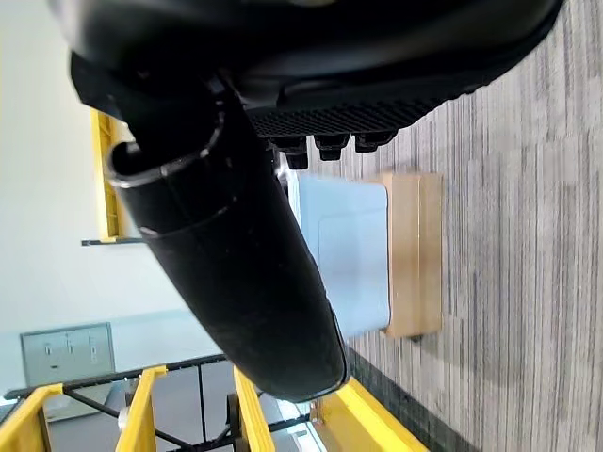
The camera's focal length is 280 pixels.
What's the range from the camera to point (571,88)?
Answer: 0.543 m
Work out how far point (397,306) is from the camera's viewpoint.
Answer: 0.831 m
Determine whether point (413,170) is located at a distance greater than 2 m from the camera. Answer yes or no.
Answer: no
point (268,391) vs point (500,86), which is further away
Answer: point (500,86)
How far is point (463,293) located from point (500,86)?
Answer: 0.533 m
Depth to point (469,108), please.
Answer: 0.753 m
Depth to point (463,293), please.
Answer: 0.801 m
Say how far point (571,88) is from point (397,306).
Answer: 0.620 m
